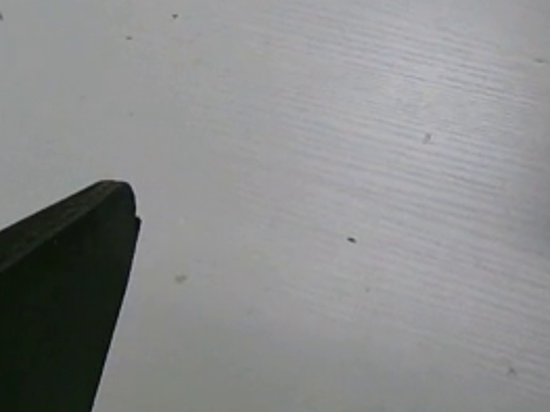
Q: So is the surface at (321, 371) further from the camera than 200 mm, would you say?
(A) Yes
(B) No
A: A
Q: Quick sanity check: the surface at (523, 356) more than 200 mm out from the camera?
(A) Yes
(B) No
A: A
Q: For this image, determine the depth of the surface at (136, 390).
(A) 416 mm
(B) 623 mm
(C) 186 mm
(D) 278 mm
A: A
